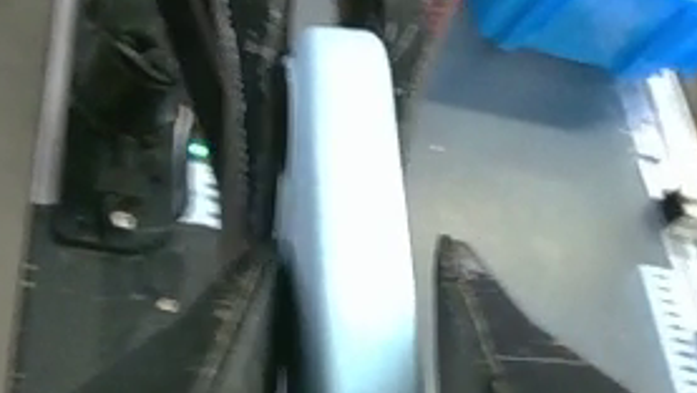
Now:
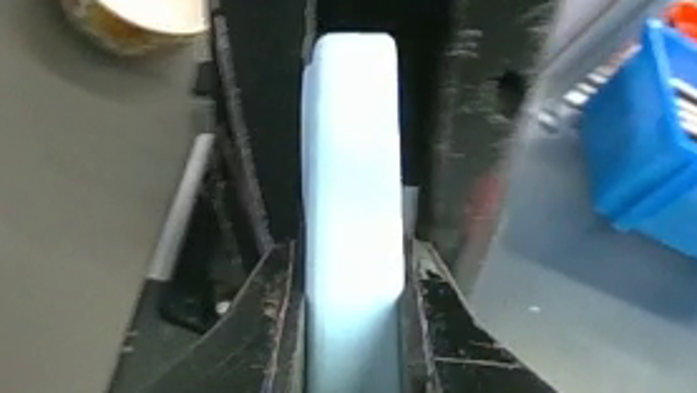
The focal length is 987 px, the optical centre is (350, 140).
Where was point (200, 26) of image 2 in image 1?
out of view
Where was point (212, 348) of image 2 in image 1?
on the gripper
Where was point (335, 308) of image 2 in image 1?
moved
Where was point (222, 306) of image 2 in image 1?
[118, 217]
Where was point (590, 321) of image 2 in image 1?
[492, 148]
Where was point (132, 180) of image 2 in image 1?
out of view
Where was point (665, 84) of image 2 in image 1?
out of view
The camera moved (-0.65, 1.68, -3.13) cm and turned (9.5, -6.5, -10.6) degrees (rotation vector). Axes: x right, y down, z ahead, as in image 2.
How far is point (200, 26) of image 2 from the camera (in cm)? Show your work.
Match in image 1: out of view, so can't triangulate
Depth ~ 63.7 cm
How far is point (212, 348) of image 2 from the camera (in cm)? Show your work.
Match in image 1: it moves with the camera, so can't triangulate
Depth ~ 10.0 cm
